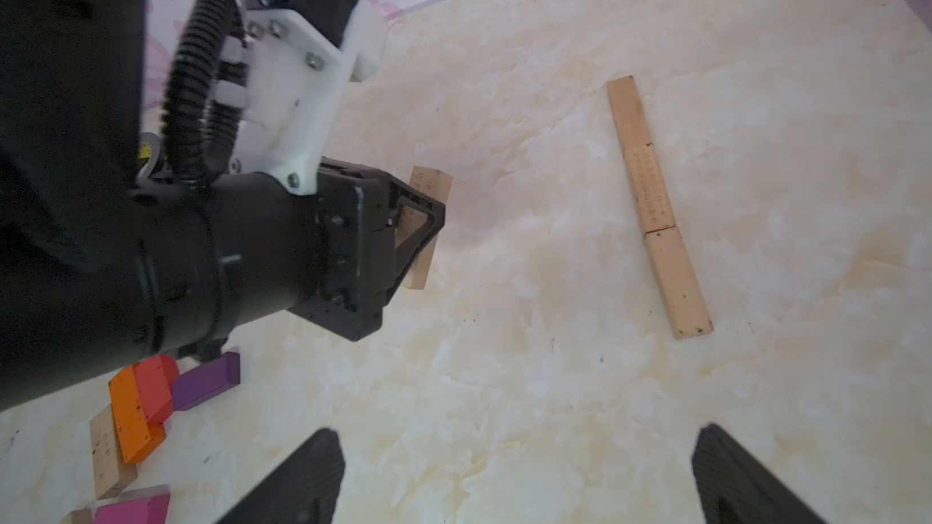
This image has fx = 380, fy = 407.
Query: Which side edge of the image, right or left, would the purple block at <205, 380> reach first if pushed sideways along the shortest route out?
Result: Left.
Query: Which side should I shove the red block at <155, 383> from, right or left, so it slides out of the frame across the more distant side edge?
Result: Left.
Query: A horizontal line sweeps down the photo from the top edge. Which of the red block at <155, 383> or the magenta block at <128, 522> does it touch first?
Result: The red block.
